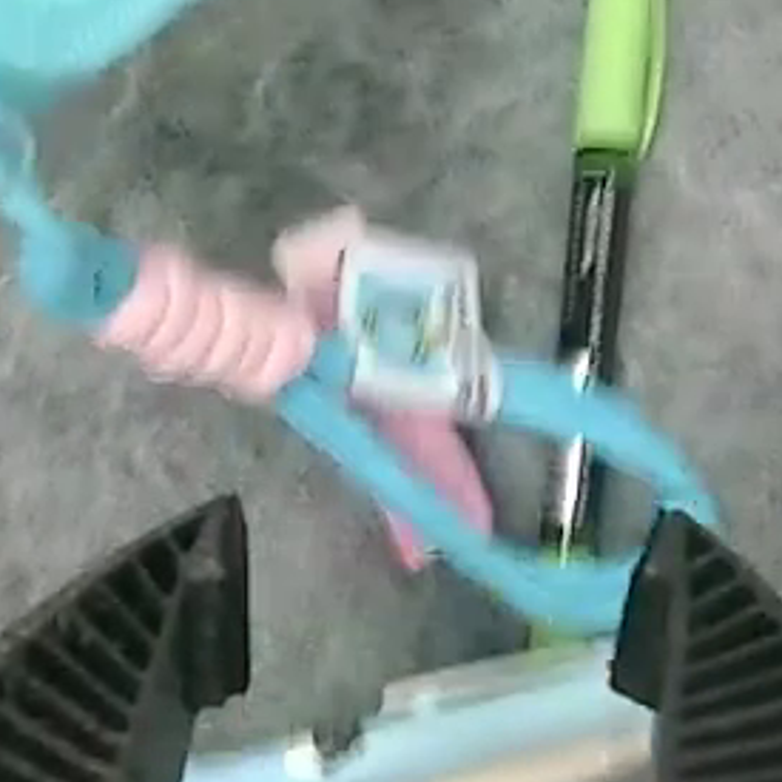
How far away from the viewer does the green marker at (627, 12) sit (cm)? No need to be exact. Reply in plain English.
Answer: It's about 24 cm away.
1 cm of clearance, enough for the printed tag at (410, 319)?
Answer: No.
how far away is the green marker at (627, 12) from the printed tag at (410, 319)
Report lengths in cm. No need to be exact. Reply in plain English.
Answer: Approximately 8 cm.
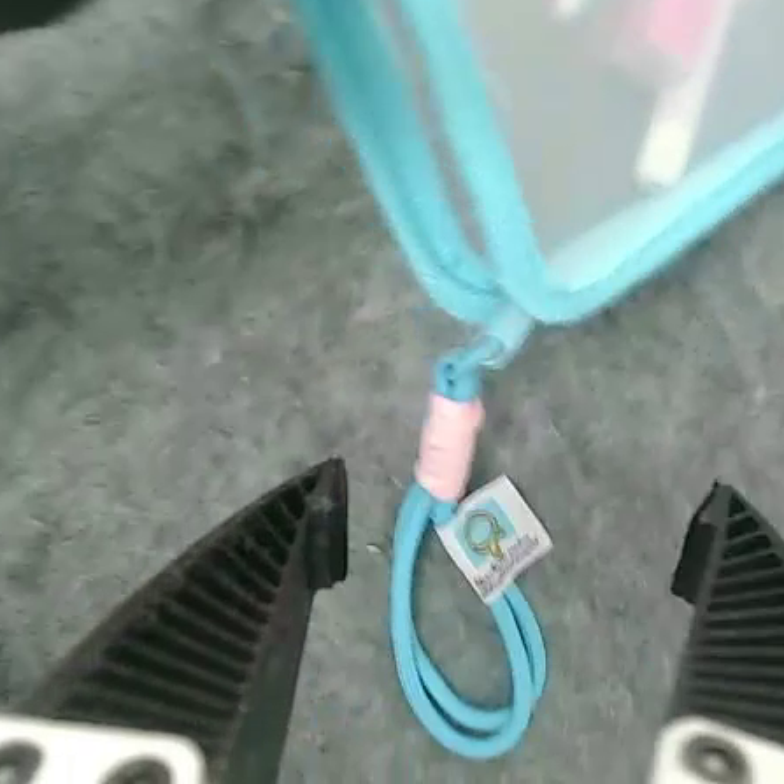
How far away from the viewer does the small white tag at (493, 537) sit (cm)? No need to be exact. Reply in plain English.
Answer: It's about 24 cm away.
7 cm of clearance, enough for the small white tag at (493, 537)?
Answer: Yes.
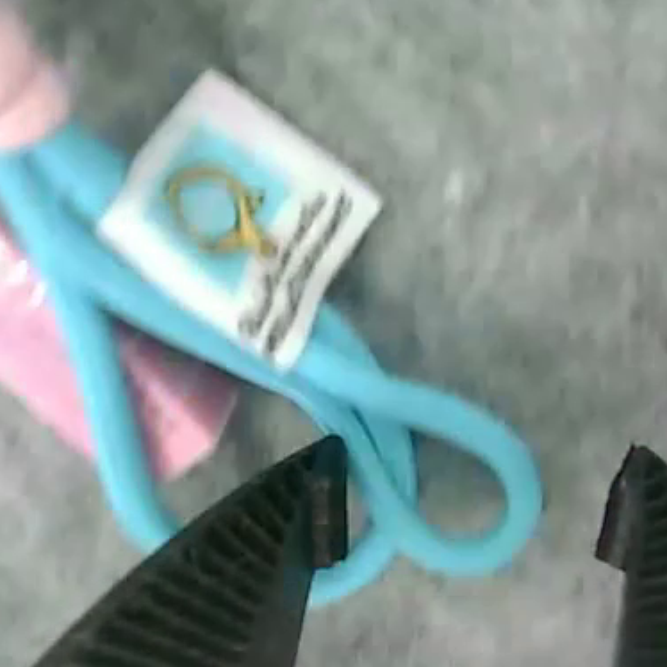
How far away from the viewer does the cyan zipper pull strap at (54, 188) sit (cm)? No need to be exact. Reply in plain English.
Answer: It's about 10 cm away.
